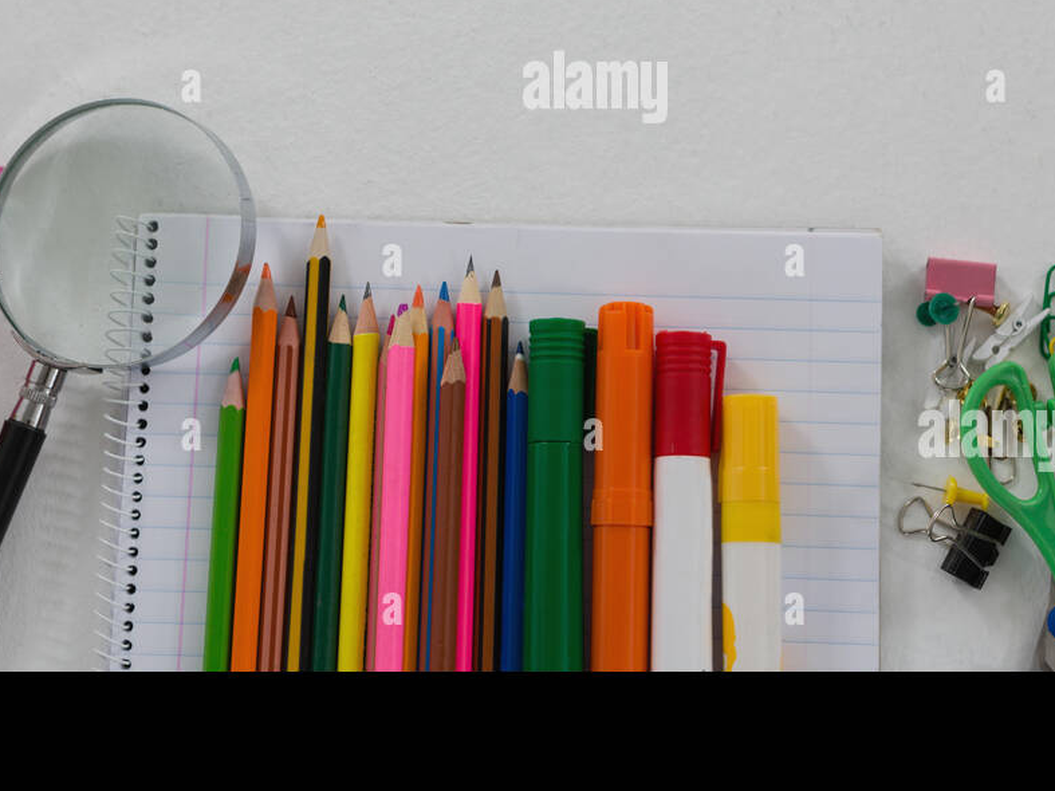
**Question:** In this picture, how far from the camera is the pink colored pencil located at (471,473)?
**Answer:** approximately 57.1 cm

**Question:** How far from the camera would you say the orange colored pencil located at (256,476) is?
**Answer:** approximately 57.3 cm

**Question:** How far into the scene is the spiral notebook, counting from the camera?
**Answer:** approximately 59.4 cm

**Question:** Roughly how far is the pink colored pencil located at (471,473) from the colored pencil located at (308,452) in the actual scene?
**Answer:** approximately 4.6 cm

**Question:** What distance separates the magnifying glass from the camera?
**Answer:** approximately 58.7 cm

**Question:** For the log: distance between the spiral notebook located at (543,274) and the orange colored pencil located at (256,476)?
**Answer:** approximately 9.8 cm

